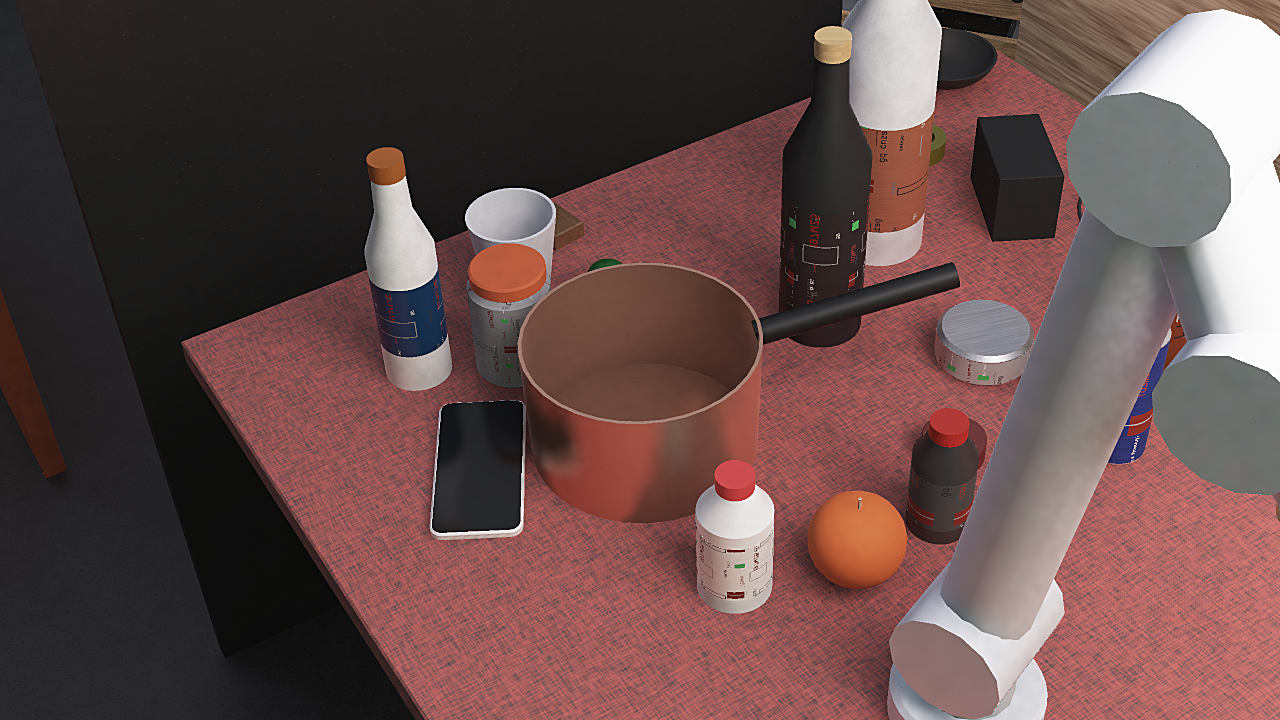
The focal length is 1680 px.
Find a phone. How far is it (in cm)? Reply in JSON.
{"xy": [479, 471], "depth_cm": 141.1}
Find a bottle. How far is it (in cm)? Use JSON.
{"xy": [734, 541], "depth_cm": 124.3}
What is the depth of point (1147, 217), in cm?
82.2
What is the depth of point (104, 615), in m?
2.272
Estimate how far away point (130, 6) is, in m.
1.627
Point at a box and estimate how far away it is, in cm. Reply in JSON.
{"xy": [1016, 177], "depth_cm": 158.4}
